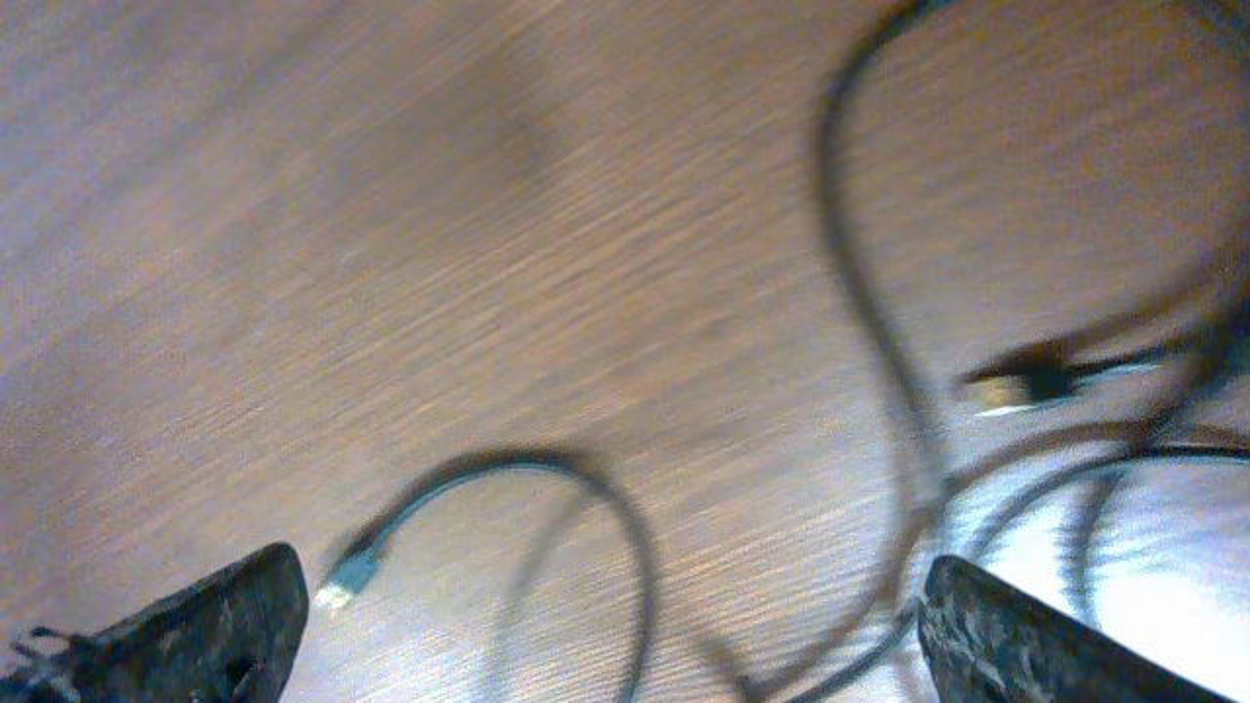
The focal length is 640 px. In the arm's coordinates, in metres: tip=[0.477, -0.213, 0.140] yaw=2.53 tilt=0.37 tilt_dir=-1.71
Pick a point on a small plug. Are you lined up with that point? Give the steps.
Small plug: at (354, 573)
Where the gripper would land: (691, 403)
Offset right in the image ≈ -0.149 m
Offset up in the image ≈ -0.082 m
Image right, in the arm's axes = (cos(yaw), sin(yaw)) = (cos(2.53), sin(2.53)) = (-0.819, 0.574)
Image up, in the arm's axes = (-sin(yaw), cos(yaw)) = (-0.574, -0.819)
Move = offset right × image right + offset up × image up = -0.149 × (-0.819, 0.574) + (-0.082) × (-0.574, -0.819) = (0.169, -0.018) m
Target = tip + move = (0.477, -0.213) + (0.169, -0.018) = (0.646, -0.231) m
Length of the move = √(0.169² + (-0.018)²) = 0.170 m
Lined up (within 0.02 m)? 0.170 ≥ 0.02, so no
